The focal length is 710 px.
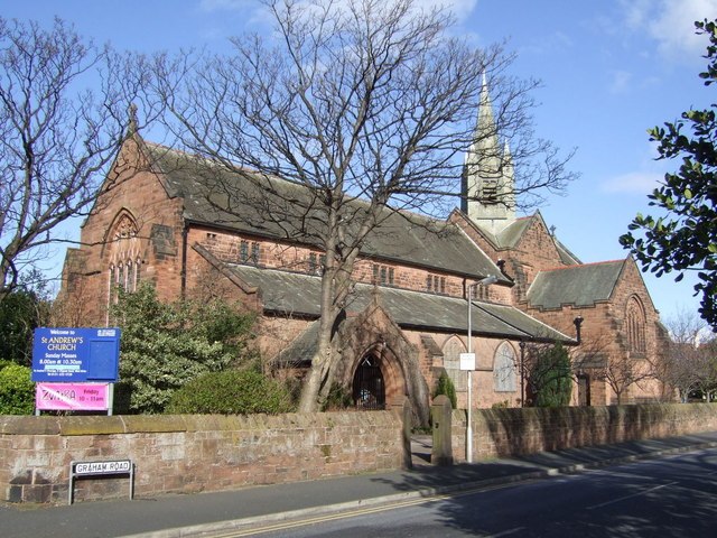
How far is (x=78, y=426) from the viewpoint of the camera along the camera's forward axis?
40.9 feet

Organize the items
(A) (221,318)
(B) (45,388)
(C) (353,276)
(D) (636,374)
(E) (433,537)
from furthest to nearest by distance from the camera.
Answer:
(D) (636,374) → (C) (353,276) → (A) (221,318) → (B) (45,388) → (E) (433,537)

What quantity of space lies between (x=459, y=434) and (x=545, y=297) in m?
27.3

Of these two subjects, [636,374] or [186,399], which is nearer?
[186,399]

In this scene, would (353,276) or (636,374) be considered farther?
(636,374)

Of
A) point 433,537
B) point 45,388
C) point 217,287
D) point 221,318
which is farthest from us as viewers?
point 217,287

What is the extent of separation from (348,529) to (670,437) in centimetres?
2668

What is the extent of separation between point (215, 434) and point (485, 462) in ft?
31.6

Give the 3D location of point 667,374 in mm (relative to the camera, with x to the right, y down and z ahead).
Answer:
(20149, 6911, 46625)

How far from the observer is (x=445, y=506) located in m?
13.6

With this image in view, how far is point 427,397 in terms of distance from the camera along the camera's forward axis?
29.9 meters

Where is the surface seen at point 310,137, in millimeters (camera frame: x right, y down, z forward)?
(-1297, -3585, 19453)

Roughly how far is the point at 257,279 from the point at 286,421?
554 inches

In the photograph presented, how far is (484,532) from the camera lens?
10.5m

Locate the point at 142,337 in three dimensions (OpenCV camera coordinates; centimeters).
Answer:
(-614, 196, 2034)

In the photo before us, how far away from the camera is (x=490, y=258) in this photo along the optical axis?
47.5 m

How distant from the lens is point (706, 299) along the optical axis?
606cm

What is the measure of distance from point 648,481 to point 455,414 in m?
5.58

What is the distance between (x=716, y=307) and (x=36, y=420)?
35.2ft

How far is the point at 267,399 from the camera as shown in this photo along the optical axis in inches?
618

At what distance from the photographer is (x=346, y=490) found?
1477 centimetres

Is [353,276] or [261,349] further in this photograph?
[353,276]

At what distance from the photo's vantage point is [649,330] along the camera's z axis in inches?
1873
